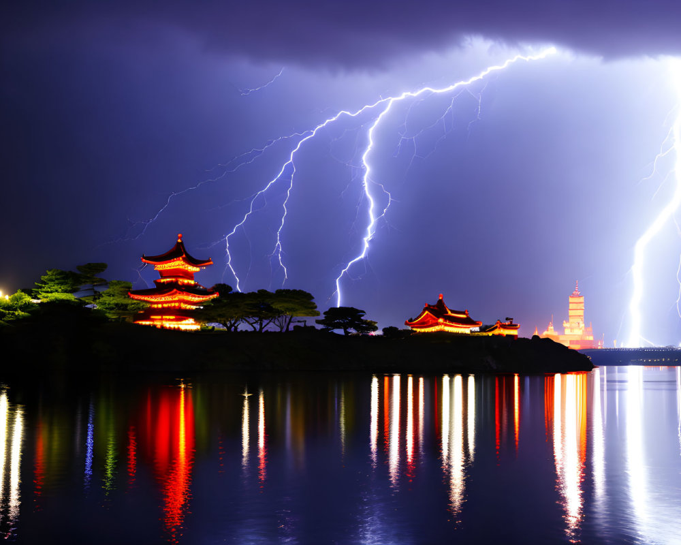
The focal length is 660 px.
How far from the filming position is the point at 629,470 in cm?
1588

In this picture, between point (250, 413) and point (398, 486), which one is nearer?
point (398, 486)

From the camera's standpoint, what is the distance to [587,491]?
1339 centimetres

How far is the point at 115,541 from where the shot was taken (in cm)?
941

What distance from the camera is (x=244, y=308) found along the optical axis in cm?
6700

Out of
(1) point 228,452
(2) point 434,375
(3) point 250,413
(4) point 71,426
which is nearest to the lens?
(1) point 228,452

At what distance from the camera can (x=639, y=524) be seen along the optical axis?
432 inches

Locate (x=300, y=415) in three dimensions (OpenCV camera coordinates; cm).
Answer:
(-149, 535, 2470)

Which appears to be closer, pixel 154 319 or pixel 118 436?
pixel 118 436

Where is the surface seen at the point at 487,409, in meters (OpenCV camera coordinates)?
(6.58, 6.13, 29.67)

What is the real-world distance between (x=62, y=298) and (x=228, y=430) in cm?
4994

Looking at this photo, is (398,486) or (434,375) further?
(434,375)

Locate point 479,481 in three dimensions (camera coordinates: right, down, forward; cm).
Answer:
(295, 444, 1408)

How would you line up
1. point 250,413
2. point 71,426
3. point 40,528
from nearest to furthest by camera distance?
1. point 40,528
2. point 71,426
3. point 250,413

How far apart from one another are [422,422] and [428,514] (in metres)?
12.8

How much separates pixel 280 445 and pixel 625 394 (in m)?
32.3

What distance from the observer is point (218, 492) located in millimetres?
12477

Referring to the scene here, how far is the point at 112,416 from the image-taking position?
2311 cm

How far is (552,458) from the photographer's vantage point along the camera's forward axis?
1730 cm

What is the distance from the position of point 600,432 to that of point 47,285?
187ft

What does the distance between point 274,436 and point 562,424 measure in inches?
459

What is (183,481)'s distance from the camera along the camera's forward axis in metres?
13.4

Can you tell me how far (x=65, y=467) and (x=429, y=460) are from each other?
27.5ft
